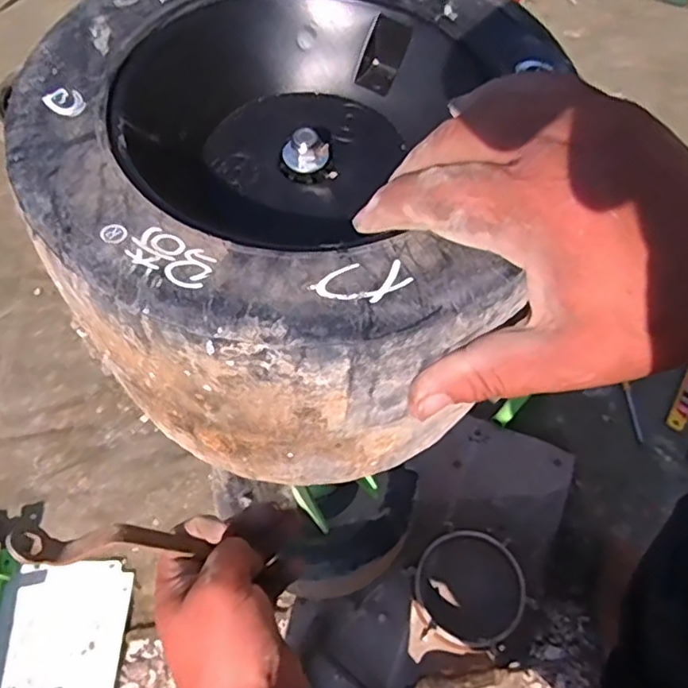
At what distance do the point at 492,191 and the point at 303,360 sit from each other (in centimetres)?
8.5

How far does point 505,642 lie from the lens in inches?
31.09

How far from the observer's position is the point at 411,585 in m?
0.815

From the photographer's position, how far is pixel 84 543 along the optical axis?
1.211 feet

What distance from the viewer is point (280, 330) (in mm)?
205

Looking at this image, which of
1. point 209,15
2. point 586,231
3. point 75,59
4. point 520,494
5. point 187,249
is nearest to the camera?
point 586,231

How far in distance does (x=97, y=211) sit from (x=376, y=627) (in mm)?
730

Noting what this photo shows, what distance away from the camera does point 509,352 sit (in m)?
0.222

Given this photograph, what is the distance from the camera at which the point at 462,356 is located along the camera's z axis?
0.740 feet

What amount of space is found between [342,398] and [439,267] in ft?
0.204

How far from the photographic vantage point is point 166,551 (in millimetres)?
374

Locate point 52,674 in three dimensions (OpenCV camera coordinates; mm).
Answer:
(-366, 415, 773)

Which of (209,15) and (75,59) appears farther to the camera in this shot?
(209,15)

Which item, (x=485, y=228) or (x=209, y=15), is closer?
(x=485, y=228)

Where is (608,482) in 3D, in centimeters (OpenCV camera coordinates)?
(38.8, 20.3, 90.2)

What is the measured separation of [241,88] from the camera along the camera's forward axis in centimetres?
31.3

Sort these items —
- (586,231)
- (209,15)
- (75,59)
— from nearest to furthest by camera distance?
(586,231) → (75,59) → (209,15)

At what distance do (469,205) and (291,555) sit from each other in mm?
565

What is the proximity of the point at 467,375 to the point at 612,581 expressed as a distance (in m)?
0.763

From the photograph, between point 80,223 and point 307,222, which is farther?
point 307,222

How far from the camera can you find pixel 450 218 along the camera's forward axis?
0.689 feet

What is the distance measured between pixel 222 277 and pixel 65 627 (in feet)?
2.504

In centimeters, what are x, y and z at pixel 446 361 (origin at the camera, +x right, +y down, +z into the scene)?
(3.8, 0.6, 22.7)
